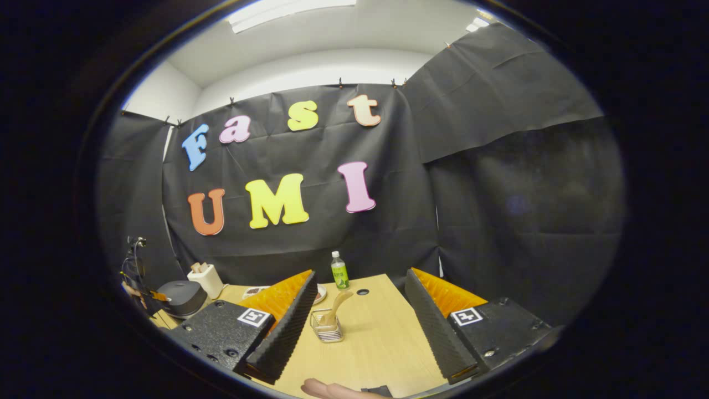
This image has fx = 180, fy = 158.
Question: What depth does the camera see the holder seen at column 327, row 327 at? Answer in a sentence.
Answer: The estimated depth of the holder seen at column 327, row 327 from the camera is 351 millimetres.

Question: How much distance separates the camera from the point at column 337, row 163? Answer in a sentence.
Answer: From the lens, the point at column 337, row 163 is about 935 millimetres away.

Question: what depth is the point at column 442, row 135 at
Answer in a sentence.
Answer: The point at column 442, row 135 has a depth from the camera of 776 millimetres.

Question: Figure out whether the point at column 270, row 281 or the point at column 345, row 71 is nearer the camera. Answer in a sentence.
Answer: In the depth comparison of the point at column 345, row 71 and the point at column 270, row 281, the closer one is the point at column 270, row 281.

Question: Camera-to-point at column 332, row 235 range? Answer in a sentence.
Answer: In camera coordinates, the point at column 332, row 235 has a depth of 904 millimetres.

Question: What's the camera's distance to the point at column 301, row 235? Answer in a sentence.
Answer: From the look of it, the point at column 301, row 235 is 896 millimetres from the camera.

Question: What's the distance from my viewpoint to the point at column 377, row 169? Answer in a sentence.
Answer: The point at column 377, row 169 has a depth from the camera of 934 millimetres.

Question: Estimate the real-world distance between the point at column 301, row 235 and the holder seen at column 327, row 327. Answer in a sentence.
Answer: The actual distance between the point at column 301, row 235 and the holder seen at column 327, row 327 is close to 609 millimetres.

